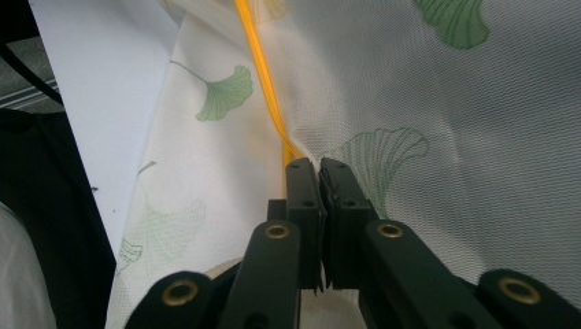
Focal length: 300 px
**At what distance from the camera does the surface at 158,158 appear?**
~178 millimetres

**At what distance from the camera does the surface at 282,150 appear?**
~177 millimetres

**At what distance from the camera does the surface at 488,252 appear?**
~105 millimetres

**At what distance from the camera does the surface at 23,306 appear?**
~171 millimetres

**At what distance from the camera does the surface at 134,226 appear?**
~156 millimetres

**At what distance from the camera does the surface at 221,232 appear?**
~156 millimetres

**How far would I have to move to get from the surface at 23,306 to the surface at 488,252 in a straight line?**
~239 millimetres

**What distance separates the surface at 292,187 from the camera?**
~91 millimetres

